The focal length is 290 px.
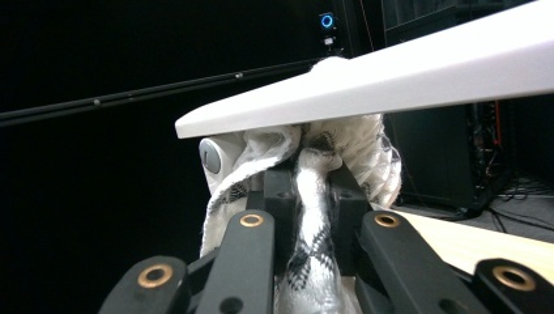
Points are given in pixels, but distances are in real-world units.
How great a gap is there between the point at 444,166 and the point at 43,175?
1.94 m

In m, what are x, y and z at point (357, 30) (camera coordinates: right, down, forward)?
(0.446, -0.694, 1.559)

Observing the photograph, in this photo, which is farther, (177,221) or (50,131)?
(177,221)

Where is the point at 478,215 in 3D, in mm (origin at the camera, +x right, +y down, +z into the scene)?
(1166, 337, 1624)

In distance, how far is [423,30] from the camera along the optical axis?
154.2 centimetres

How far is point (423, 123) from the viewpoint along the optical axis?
1678 mm

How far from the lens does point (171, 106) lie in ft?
3.77

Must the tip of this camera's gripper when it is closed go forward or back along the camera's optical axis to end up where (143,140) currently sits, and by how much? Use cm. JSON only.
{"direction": "forward", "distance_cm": 98.8}

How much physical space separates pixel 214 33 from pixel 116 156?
0.65 meters

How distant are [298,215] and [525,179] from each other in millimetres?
2258

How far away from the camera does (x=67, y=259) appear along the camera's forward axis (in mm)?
983

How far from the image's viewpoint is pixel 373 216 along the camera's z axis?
0.243 feet

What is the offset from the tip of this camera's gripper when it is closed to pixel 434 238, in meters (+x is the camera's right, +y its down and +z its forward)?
(0.273, 0.140, 0.391)

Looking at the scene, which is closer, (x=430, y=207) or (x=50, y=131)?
(x=50, y=131)

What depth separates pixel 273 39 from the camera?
1399 millimetres

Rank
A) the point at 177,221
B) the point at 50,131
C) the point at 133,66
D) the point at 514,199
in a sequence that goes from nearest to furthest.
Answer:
1. the point at 50,131
2. the point at 133,66
3. the point at 177,221
4. the point at 514,199

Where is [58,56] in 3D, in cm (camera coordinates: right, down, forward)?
(-73.2, -33.4, 94.4)

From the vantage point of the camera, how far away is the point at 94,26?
0.99 meters

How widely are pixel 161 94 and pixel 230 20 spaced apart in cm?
46.9

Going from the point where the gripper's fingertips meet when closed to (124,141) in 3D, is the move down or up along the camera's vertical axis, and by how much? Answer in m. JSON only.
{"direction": "up", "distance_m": 0.062}

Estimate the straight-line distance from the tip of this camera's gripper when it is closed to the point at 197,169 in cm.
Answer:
116.8

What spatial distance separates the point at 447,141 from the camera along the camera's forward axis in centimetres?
165.2

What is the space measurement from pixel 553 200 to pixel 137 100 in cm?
216.2

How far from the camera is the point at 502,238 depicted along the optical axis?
18.13 inches

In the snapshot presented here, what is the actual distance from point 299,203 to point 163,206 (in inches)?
46.59

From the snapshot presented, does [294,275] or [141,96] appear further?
[141,96]

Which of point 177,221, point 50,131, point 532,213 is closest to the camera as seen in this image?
point 50,131
